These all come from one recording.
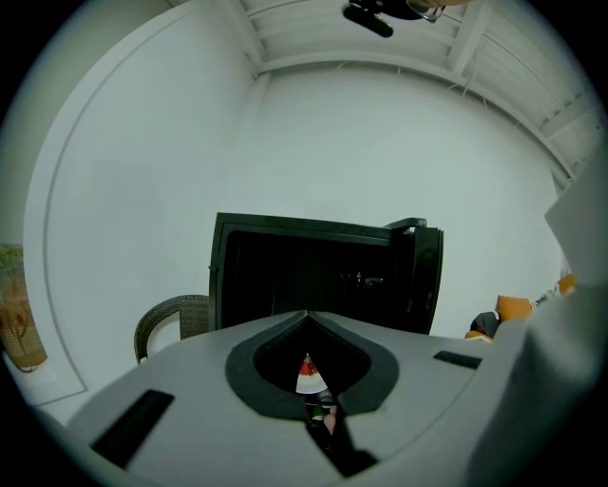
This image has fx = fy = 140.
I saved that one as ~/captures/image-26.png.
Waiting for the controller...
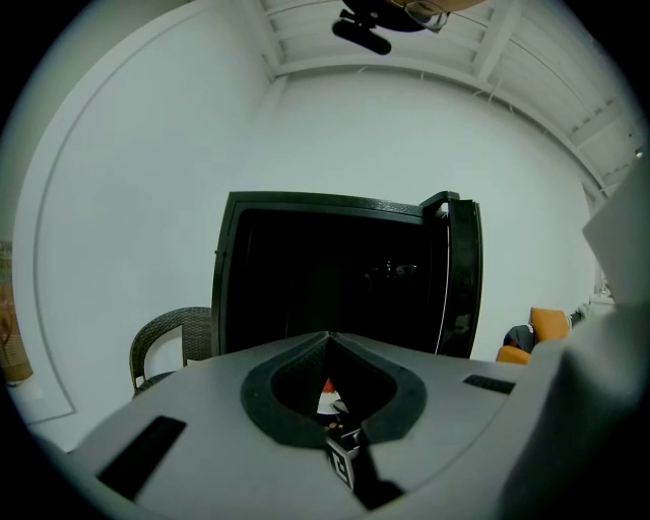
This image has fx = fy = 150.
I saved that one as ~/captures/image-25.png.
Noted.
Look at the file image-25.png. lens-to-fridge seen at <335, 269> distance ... 0.52m
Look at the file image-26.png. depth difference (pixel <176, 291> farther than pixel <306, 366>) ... 0.30m
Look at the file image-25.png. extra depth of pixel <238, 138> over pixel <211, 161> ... 0.13m
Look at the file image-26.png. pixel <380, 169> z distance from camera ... 0.75m
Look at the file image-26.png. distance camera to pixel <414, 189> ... 0.71m
